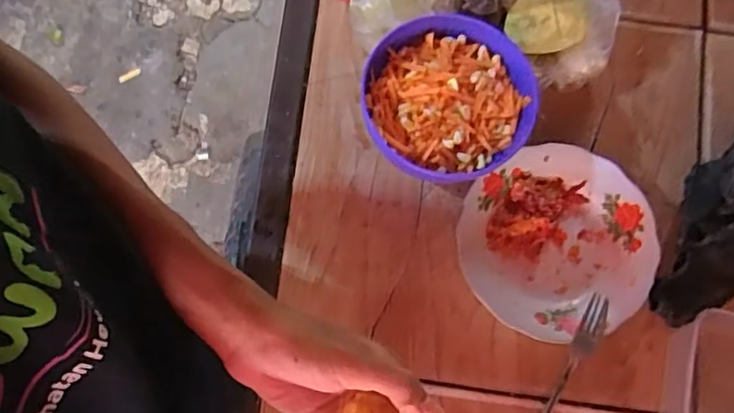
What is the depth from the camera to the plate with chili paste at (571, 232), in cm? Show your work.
Edges: (456, 243), (659, 243)
Real size across the view ≈ 19.2 cm
Size in the image = 659 - 456 = 203 px
Focal length ≈ 590 px
Distance = focal length · real size / size in the image = 590 · 19.2 / 203 = 55.8 cm
